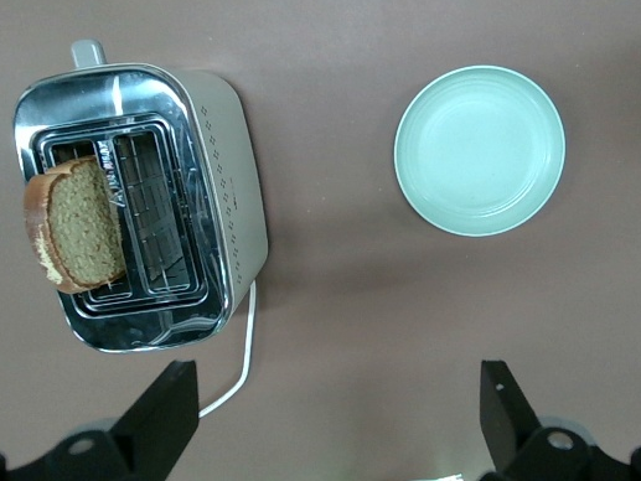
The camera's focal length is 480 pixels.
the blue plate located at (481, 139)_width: 19.8cm
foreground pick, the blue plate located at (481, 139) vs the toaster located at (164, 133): the toaster
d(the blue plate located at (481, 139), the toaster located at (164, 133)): 35.0cm
